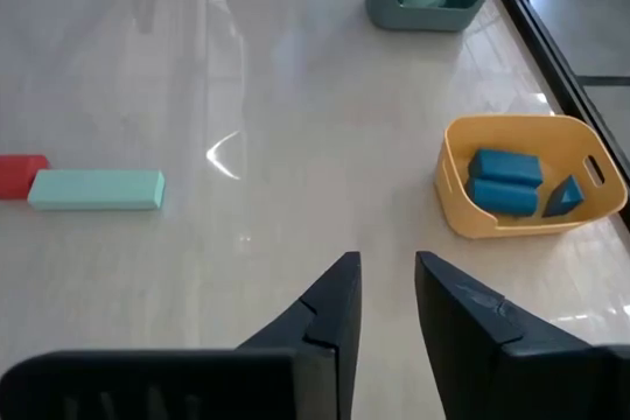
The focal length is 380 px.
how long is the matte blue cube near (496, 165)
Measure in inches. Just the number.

2.5

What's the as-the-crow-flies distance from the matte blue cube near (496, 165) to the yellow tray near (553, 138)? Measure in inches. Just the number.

2.8

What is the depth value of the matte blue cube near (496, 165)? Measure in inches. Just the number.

13.6

